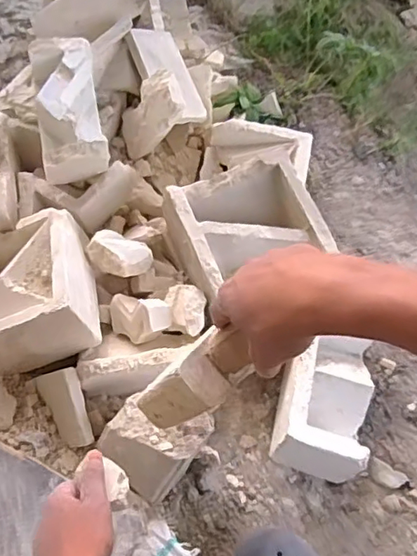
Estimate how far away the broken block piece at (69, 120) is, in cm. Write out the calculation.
Edge pixels: (60, 38), (78, 181)
True span ≈ 23.1 cm
Span in pixels = √((78 − 60)² + (181 − 38)²) = 144 px
Focal length ≈ 540 px
Distance = focal length × true span ÷ span in pixels = 540 × 23.1 ÷ 144 = 86.6 cm
